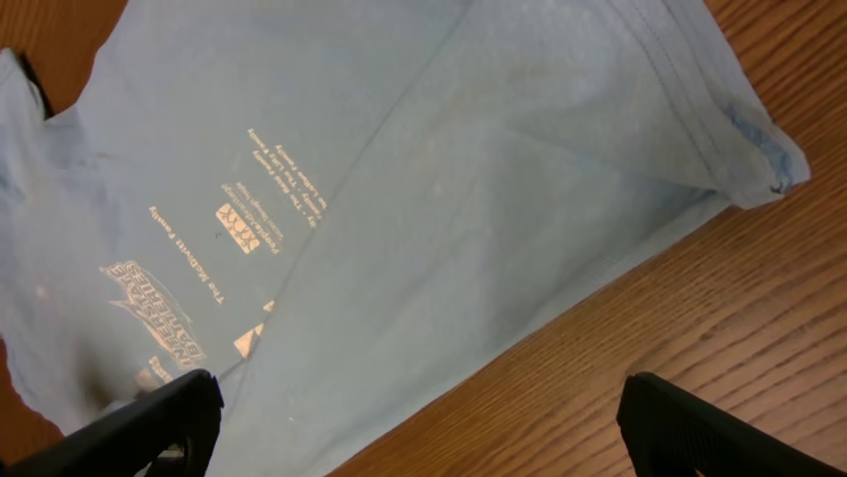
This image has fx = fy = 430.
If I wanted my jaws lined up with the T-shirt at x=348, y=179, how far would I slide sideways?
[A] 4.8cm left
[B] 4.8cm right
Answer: [A]
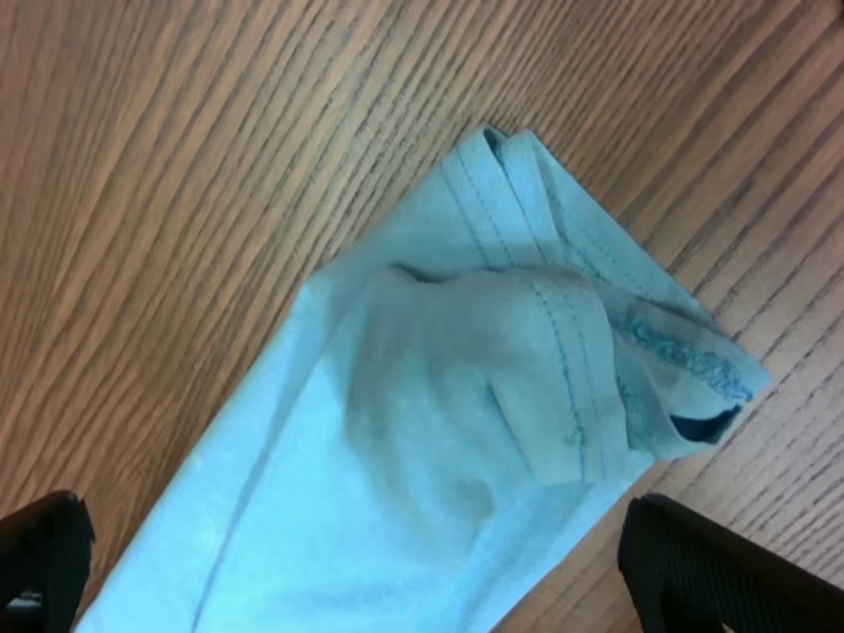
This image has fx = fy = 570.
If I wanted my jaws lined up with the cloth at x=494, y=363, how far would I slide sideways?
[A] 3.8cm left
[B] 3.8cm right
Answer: [B]
